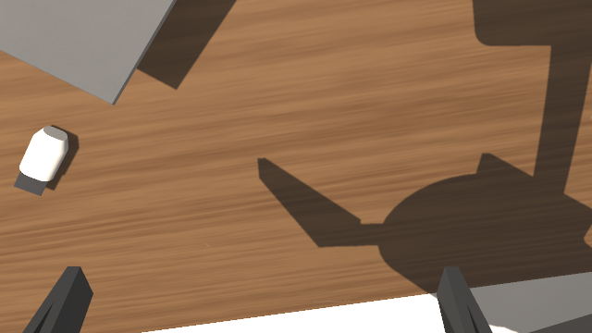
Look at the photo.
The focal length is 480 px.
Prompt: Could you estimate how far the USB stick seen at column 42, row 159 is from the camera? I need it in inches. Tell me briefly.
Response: About 8.1 inches.

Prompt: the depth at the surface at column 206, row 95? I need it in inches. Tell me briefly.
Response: Maybe 7.9 inches.

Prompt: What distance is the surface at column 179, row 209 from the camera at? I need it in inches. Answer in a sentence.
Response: Its depth is about 9.6 inches.

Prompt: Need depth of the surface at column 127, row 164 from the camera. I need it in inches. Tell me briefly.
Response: Looks like 8.8 inches.

